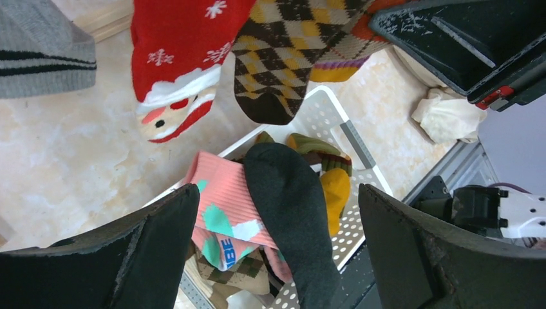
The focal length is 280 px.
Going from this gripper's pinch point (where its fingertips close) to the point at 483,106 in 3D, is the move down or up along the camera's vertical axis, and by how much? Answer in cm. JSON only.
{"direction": "up", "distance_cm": 5.0}

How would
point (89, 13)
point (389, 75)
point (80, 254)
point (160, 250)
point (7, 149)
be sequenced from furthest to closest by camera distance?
point (389, 75) → point (89, 13) → point (7, 149) → point (160, 250) → point (80, 254)

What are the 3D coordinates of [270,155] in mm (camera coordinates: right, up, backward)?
(-8, -1, -340)

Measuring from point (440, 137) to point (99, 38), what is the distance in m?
0.638

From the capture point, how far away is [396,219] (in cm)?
10.1

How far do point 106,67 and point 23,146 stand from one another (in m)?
0.125

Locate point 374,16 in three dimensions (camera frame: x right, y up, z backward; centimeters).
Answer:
(6.2, 8.8, -17.7)

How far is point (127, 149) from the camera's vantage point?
33.6cm

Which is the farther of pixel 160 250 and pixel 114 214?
pixel 114 214

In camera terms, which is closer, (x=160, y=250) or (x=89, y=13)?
(x=160, y=250)

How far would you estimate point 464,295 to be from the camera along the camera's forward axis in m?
0.064

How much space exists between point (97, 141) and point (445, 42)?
1.164 ft

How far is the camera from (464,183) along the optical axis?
0.654 m

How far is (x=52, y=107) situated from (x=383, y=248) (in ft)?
1.197

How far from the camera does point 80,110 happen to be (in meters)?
0.320

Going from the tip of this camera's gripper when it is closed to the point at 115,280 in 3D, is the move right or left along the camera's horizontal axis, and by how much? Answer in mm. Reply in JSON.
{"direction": "left", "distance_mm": 44}

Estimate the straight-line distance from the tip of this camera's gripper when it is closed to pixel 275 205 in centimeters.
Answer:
17.3

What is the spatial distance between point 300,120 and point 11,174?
14.25 inches

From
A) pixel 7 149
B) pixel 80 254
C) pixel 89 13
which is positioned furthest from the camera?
pixel 89 13

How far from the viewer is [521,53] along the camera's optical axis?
0.152m

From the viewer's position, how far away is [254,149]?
32.9cm

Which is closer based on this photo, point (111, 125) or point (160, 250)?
point (160, 250)

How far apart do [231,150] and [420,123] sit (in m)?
0.453

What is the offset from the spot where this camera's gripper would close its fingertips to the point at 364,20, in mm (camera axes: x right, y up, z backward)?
(58, 109, -35)

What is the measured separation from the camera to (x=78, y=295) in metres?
0.061

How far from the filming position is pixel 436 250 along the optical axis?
7.6 cm

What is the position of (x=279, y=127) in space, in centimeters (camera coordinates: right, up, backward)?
(0.3, 4.3, -44.0)
